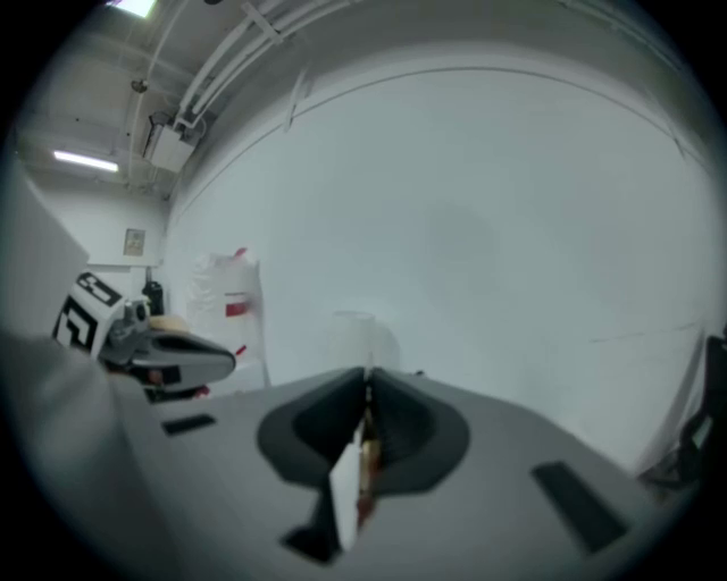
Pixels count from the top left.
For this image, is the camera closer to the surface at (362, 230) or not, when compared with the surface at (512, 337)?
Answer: Nope
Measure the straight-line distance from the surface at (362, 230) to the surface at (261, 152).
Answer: 38.5 inches
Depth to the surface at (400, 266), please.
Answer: 19.4 inches
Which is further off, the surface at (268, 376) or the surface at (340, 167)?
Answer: The surface at (268, 376)
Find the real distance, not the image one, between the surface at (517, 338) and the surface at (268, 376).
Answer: 40.1 inches
